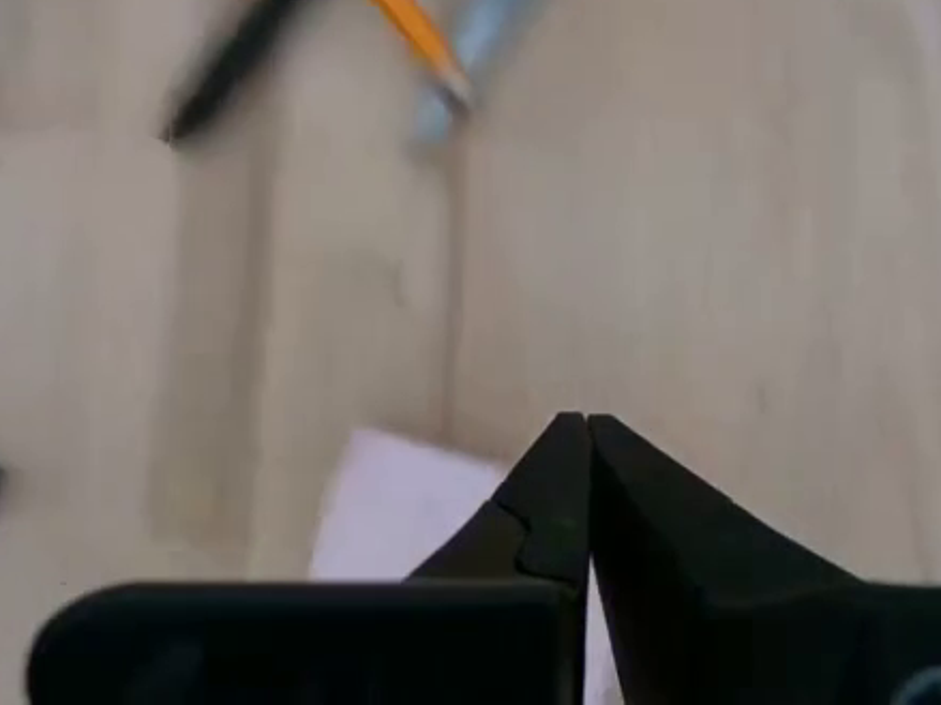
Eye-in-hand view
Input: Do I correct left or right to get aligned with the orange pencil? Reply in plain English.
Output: With respect to the fingers, the orange pencil is located on the left.
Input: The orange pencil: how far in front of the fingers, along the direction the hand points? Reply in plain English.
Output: To be level with the orange pencil, the gripper must still advance 7.7 cm.
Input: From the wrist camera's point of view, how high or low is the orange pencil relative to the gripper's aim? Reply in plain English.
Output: In gripper coordinates, the vertical delta from the gripper's pointing axis to the orange pencil is 6.4 cm up.
